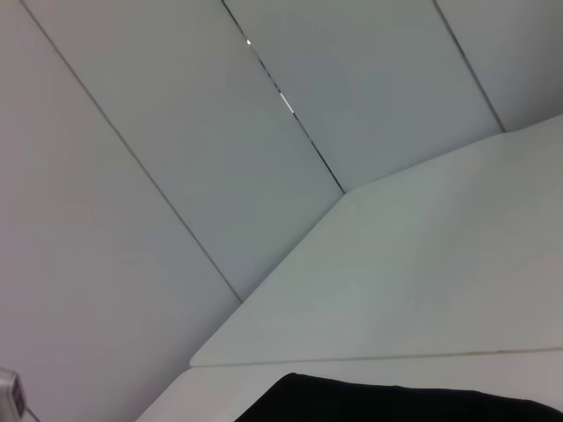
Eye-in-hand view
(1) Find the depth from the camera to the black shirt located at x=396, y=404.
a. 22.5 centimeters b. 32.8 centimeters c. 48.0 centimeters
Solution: c
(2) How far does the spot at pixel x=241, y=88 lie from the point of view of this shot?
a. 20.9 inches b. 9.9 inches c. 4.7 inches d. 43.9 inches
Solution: d
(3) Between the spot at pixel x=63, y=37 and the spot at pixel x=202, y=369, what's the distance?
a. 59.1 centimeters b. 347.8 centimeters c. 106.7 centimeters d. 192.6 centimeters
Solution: a
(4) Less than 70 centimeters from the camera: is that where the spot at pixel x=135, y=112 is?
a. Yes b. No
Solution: b
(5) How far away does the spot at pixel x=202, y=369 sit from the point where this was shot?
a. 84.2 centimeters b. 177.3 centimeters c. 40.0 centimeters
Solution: a
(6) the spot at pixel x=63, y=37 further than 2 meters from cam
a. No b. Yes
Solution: a
